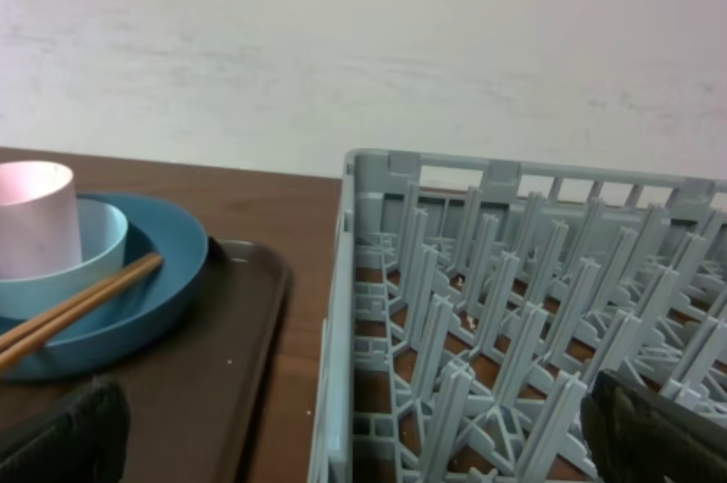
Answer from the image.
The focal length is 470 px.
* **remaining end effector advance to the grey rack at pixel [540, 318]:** 147 mm.
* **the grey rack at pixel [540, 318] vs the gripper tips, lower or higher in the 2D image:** Higher.
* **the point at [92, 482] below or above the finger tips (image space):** Below.
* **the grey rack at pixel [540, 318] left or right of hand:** Right.
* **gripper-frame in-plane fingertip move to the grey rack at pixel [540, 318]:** 106 mm right, then 74 mm down.
